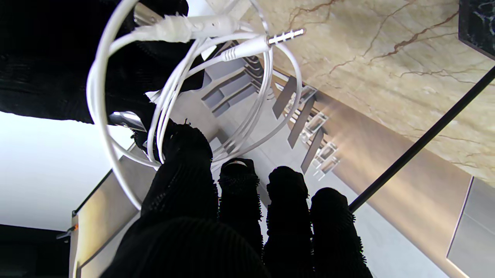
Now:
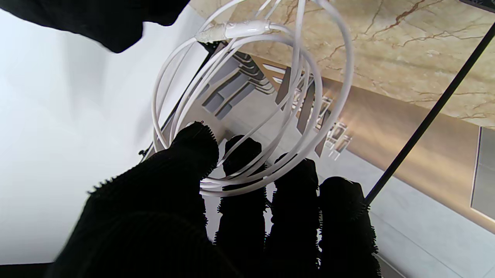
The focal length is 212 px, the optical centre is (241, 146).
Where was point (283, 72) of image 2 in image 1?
[286, 79]
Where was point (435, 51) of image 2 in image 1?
[432, 88]
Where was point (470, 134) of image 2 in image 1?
[460, 181]
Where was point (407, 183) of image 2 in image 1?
[386, 219]
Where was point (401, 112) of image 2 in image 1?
[395, 144]
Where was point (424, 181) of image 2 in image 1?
[403, 220]
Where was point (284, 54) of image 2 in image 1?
[286, 61]
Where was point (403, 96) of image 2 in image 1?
[397, 128]
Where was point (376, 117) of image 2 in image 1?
[368, 144]
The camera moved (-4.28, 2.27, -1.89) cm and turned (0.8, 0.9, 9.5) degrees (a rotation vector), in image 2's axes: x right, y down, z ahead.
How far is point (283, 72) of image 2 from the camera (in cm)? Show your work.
Same point in image 1: (286, 79)
Lens distortion: small
With the camera's turn undone = (286, 79) rotated by (-0.8, -0.9, -9.5) degrees = (271, 76)
Shift in x = 271 - 283 = -12 px
Pixels from centre = 271 - 241 = 30 px
Depth = (focal length · move right - pixels from centre · move ahead) / shift = (212 · (-4.28) - 30 · (-1.89)) / (-12) = (-907.36 - (-56.7)) / (-12) = -850.66 / (-12) = 70.9 cm
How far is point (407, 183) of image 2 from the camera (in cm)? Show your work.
Same point in image 1: (386, 219)
Lens distortion: small
With the camera's turn undone = (386, 219) rotated by (-0.8, -0.9, -9.5) degrees = (392, 197)
Shift in x = 392 - 407 = -15 px
Pixels from centre = 392 - 241 = 151 px
Depth = (focal length · move right - pixels from centre · move ahead) / shift = (212 · (-4.28) - 151 · (-1.89)) / (-15) = (-907.36 - (-285.39)) / (-15) = -621.97 / (-15) = 41.5 cm
